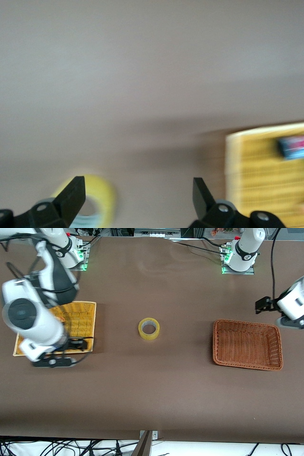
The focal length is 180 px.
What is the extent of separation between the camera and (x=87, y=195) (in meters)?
0.35

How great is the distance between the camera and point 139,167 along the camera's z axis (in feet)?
1.23

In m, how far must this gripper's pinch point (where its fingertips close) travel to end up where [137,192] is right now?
0.24

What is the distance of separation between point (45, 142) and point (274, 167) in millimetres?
477

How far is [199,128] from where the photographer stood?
37.3 centimetres

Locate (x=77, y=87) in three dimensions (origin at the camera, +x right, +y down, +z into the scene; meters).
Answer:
(-0.144, -0.052, 0.351)

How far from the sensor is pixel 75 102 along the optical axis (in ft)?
1.16

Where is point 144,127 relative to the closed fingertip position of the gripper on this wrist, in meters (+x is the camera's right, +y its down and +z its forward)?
(-0.006, -0.035, 0.203)

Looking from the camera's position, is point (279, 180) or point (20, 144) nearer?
point (20, 144)

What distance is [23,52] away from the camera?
13.27 inches

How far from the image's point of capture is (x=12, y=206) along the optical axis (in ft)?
1.20

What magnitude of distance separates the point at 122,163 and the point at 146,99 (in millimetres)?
137

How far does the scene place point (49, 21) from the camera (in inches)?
13.16

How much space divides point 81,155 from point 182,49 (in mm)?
288

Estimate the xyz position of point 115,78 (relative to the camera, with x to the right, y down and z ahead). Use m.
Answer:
(-0.072, -0.070, 0.353)

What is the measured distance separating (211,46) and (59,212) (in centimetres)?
35.8

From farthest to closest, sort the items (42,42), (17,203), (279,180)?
(279,180) → (17,203) → (42,42)

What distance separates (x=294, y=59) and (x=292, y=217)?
0.35 m

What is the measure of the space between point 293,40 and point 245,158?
259 mm

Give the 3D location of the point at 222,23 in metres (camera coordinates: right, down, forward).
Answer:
(0.134, -0.178, 0.356)

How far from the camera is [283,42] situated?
1.206 ft

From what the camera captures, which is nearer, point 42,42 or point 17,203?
point 42,42

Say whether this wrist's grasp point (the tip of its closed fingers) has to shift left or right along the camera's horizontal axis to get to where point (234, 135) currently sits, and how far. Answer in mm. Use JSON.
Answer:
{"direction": "right", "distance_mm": 157}

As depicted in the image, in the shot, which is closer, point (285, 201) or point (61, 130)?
point (61, 130)

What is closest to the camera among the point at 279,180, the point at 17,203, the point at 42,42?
the point at 42,42

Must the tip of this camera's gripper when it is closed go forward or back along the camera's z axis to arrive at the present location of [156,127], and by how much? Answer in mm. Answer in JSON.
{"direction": "forward", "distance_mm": 205}

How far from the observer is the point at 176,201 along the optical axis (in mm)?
387
